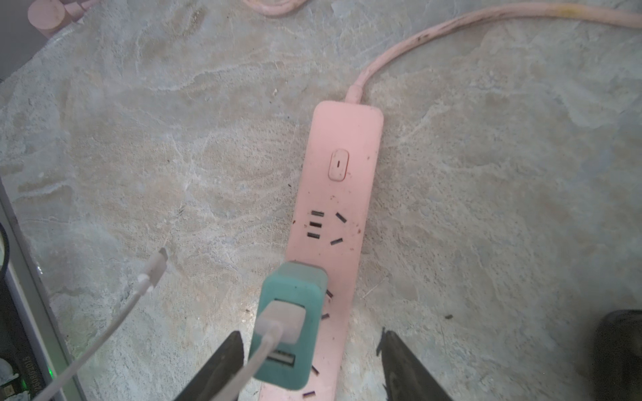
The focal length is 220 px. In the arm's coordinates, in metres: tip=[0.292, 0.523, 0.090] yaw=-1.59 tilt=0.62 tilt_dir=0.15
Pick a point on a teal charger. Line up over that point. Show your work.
Teal charger: pixel (295, 288)
Where the gripper would land: (312, 341)
Error right in the picture ≈ -0.007 m
Error up in the picture ≈ 0.020 m
Picture right, in the arm's axes = (cos(yaw), sin(yaw)) = (cos(-1.59), sin(-1.59)) = (-0.019, -1.000)
Picture up, in the arm's axes = (-sin(yaw), cos(yaw)) = (1.000, -0.019)
Move = error right × picture right + error up × picture up = -0.007 × (-0.019, -1.000) + 0.020 × (1.000, -0.019) = (0.020, 0.007) m
Target = tip + move = (0.292, 0.523) + (0.020, 0.007) = (0.312, 0.530) m
Distance to move = √(0.020² + 0.007²) = 0.021 m
Lined up before moving (within 0.02 m)? 0.021 ≥ 0.02, so no
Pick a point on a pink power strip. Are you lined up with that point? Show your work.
Pink power strip: pixel (340, 139)
Where the gripper would land: (312, 341)
Error right in the picture ≈ 0.013 m
Error up in the picture ≈ 0.098 m
Picture right, in the arm's axes = (cos(yaw), sin(yaw)) = (cos(-1.59), sin(-1.59)) = (-0.019, -1.000)
Picture up, in the arm's axes = (-sin(yaw), cos(yaw)) = (1.000, -0.019)
Move = error right × picture right + error up × picture up = 0.013 × (-0.019, -1.000) + 0.098 × (1.000, -0.019) = (0.098, -0.015) m
Target = tip + move = (0.292, 0.523) + (0.098, -0.015) = (0.390, 0.508) m
Distance to move = √(0.098² + (-0.015)²) = 0.099 m
Lined up (within 0.02 m)? 0.099 ≥ 0.02, so no
